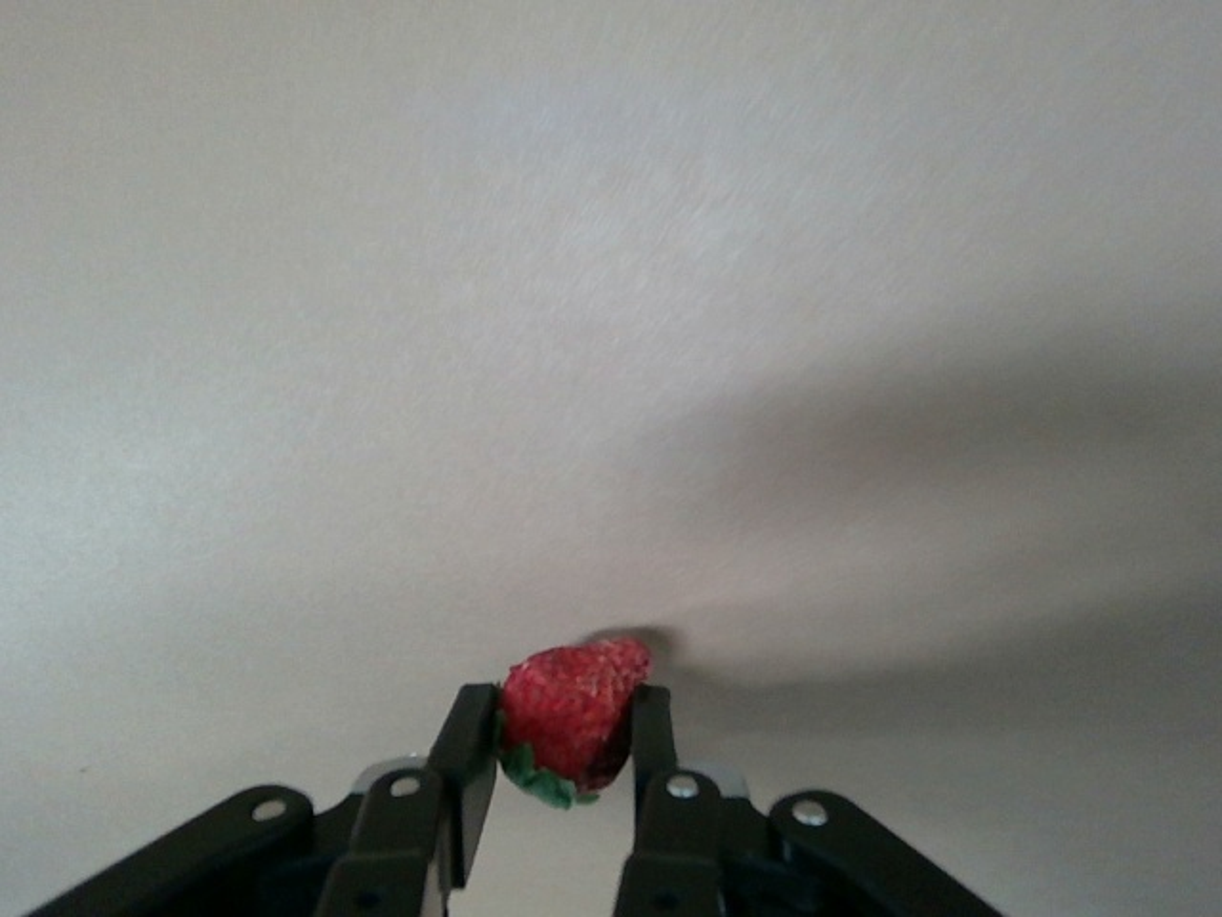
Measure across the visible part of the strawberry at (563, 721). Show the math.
Physical size ≈ 3.2 cm
Edges: (542, 801), (585, 644)
Size in the image = √((585 - 542)² + (801 - 644)²) = 163 px
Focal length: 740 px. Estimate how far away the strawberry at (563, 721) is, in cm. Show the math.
Distance = focal length · physical size / size in the image = 740 · 3.2 / 163 = 14.5 cm
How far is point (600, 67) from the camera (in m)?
0.156
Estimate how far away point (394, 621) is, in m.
0.198
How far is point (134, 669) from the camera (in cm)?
23.6
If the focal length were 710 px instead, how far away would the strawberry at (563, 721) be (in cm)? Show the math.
Distance = focal length · physical size / size in the image = 710 · 3.2 / 163 = 13.9 cm
